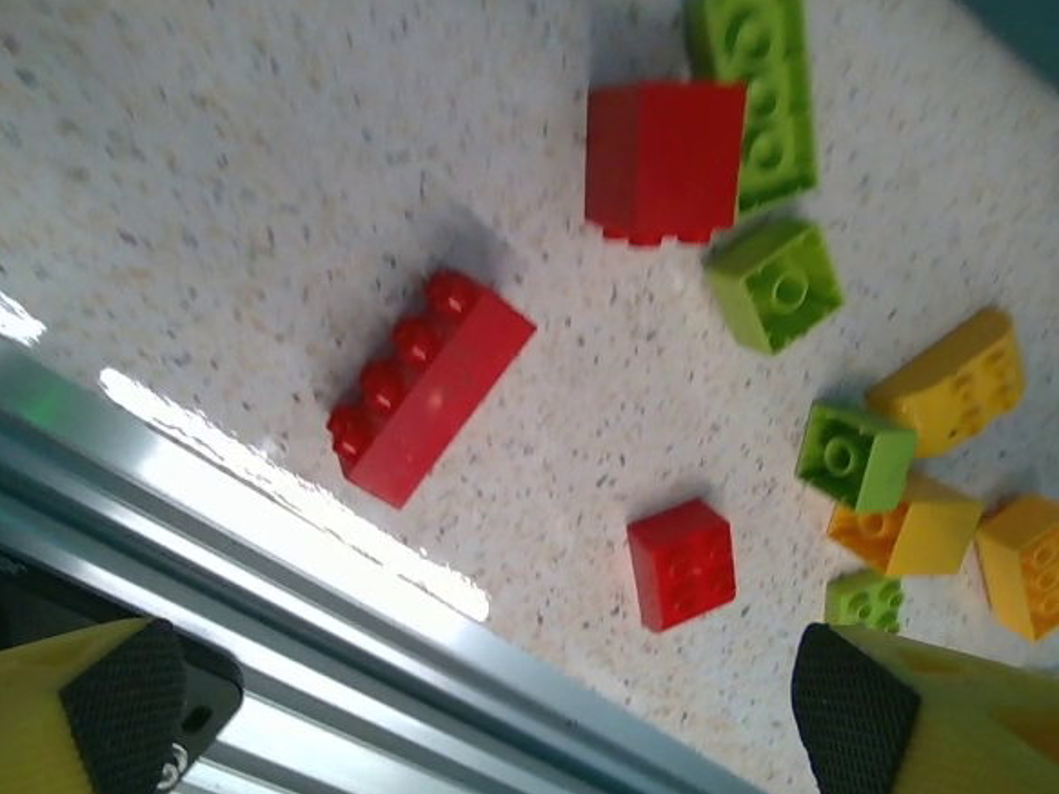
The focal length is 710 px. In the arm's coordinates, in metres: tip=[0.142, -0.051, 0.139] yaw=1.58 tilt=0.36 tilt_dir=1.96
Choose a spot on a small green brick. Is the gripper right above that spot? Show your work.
Small green brick: pixel (863, 598)
Spot straight below the gripper: (354, 391)
Offset right in the image ≈ 0.207 m
Offset up in the image ≈ -0.116 m
Image right, in the arm's axes = (cos(yaw), sin(yaw)) = (cos(1.58), sin(1.58)) = (-0.009, 1.000)
Image up, in the arm's axes = (-sin(yaw), cos(yaw)) = (-1.000, -0.009)
Move = offset right × image right + offset up × image up = 0.207 × (-0.009, 1.000) + (-0.116) × (-1.000, -0.009) = (0.114, 0.208) m
Target = tip + move = (0.142, -0.051) + (0.114, 0.208) = (0.256, 0.157) m
Distance to move = √(0.114² + 0.208²) = 0.237 m
Lined up (within 0.02 m)? 0.237 ≥ 0.02, so no
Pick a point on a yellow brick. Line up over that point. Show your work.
Yellow brick: pixel (969, 380)
Spot straight below the gripper: (354, 391)
Offset right in the image ≈ 0.223 m
Offset up in the image ≈ -0.017 m
Image right, in the arm's axes = (cos(yaw), sin(yaw)) = (cos(1.58), sin(1.58)) = (-0.009, 1.000)
Image up, in the arm's axes = (-sin(yaw), cos(yaw)) = (-1.000, -0.009)
Move = offset right × image right + offset up × image up = 0.223 × (-0.009, 1.000) + (-0.017) × (-1.000, -0.009) = (0.015, 0.223) m
Target = tip + move = (0.142, -0.051) + (0.015, 0.223) = (0.157, 0.172) m
Distance to move = √(0.015² + 0.223²) = 0.224 m
Lined up before the move (within 0.02 m)? 0.224 ≥ 0.02, so no
